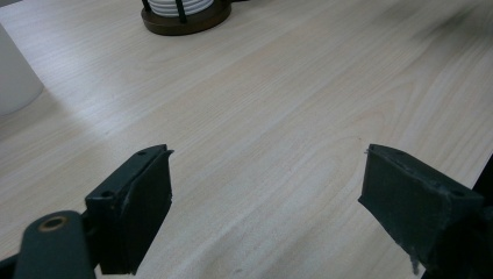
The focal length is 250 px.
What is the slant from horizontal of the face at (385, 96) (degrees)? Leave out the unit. 0
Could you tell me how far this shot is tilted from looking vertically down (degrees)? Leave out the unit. 40
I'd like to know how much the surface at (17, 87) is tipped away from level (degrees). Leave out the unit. 87
